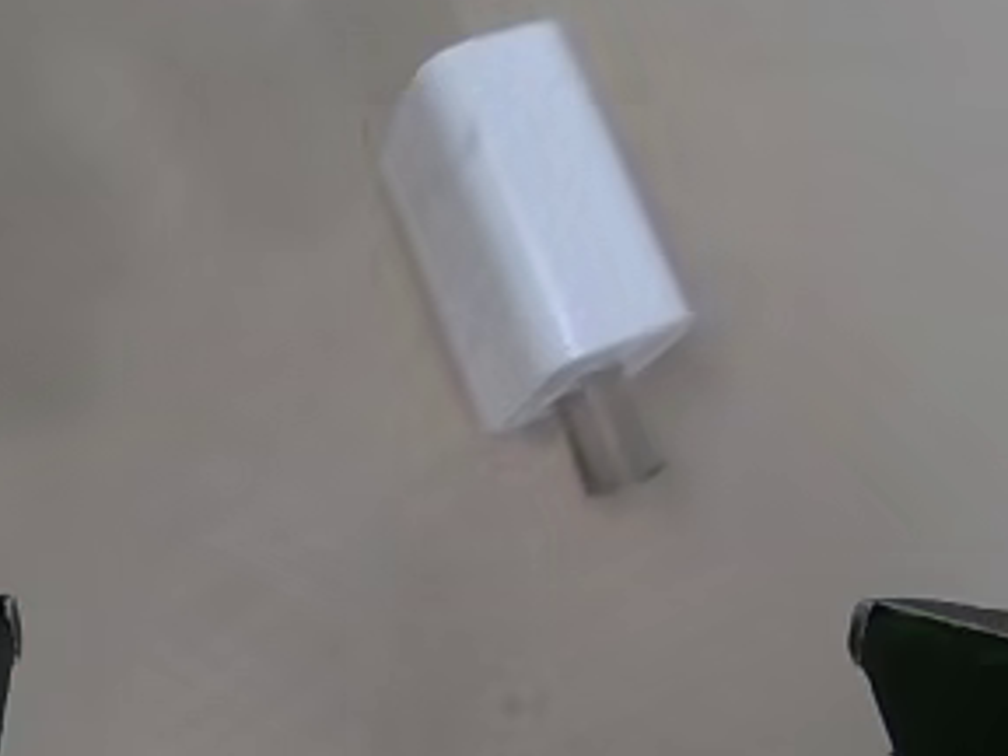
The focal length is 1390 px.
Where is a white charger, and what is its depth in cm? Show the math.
Pixel: (551, 285)
Endpoints: (450, 51), (632, 480)
Size in pixels = √((632 - 450)² + (480 - 51)²) = 466 px
Real size ≈ 6.2 cm
Distance = focal length × real size / size in pixels = 1390 × 6.2 / 466 = 18.5 cm
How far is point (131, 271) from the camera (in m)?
0.205
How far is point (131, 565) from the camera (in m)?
0.196
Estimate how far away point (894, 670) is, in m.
0.097
